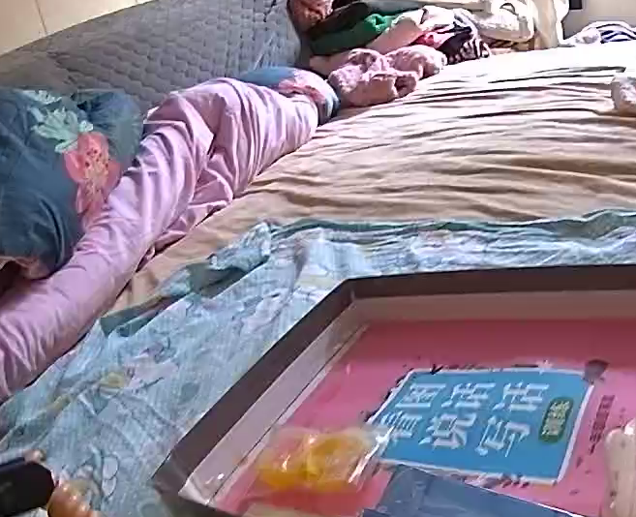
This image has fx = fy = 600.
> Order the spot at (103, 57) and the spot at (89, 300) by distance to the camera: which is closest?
The spot at (89, 300), it seems.
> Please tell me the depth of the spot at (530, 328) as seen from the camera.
Its depth is about 36.8cm.
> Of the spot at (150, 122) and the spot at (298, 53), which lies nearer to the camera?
The nearer one is the spot at (150, 122).
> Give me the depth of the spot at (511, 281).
It's about 38.0cm away.
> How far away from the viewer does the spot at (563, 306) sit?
Close to 36.1cm.
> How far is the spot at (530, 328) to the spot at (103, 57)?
Close to 170.2cm.
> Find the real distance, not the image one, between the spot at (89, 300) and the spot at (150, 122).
Just about 46.1cm.
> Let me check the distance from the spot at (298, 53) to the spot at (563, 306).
Looks like 208.1cm.
